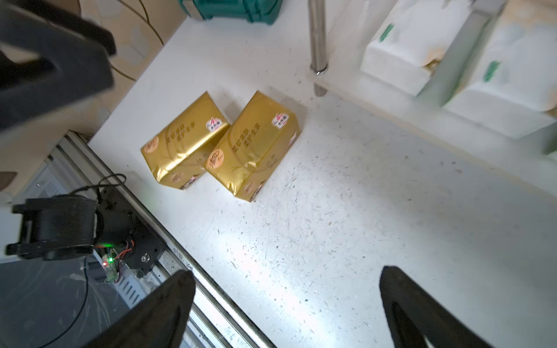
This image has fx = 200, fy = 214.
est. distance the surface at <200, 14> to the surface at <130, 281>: 56.5 cm
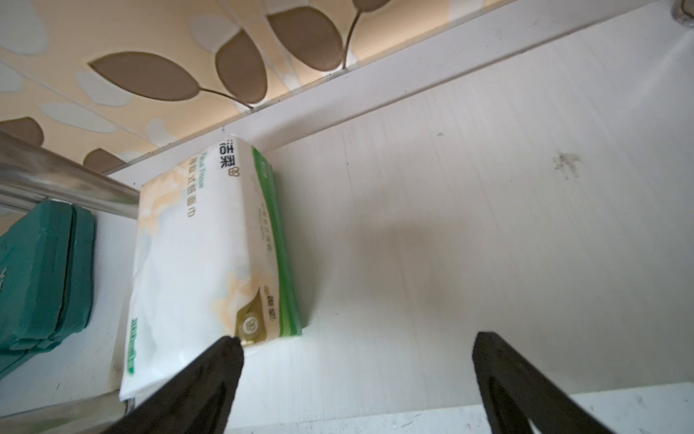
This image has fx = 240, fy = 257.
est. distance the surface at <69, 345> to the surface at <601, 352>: 54.3 cm
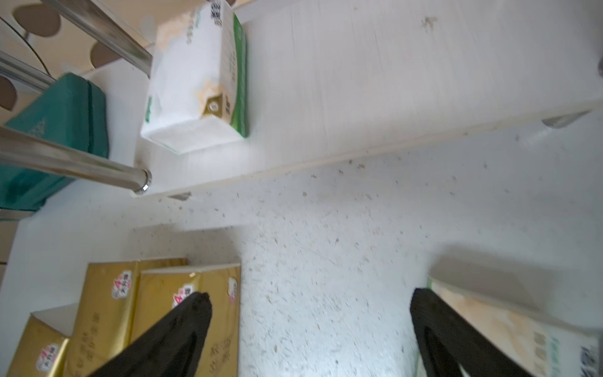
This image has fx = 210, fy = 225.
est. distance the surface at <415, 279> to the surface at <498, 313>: 7.2 cm
